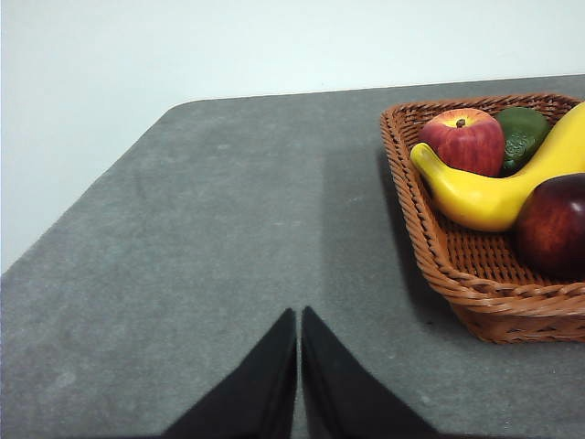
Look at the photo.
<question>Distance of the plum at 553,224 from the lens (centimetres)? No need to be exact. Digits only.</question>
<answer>25</answer>
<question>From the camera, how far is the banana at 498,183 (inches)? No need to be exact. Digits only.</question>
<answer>12</answer>
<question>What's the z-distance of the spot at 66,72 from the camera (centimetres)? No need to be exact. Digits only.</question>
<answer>71</answer>
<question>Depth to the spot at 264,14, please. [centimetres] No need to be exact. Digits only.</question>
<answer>65</answer>
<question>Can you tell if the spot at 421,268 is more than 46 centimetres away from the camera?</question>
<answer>no</answer>
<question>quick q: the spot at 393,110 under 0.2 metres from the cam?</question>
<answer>no</answer>
